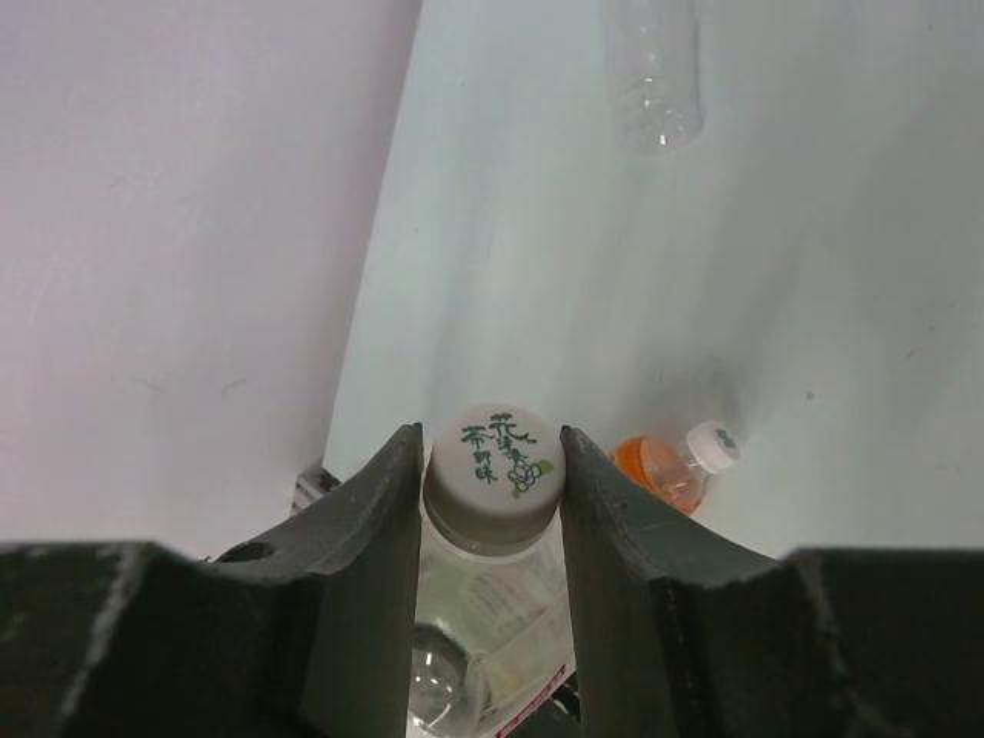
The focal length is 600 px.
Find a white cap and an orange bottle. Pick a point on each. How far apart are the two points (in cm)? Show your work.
White cap: pixel (712, 445), depth ≈ 35.9 cm
Orange bottle: pixel (674, 472), depth ≈ 38.1 cm
Gap in the image plane ≈ 2.6 cm
Depth gap = 38.1 - 35.9 = 2.2 cm
Distance = √(gap in the image plane² + depth gap²) = √(2.6² + 2.2²) = 3.4 cm
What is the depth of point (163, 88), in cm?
64.7
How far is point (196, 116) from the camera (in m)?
0.672
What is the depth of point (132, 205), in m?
0.653
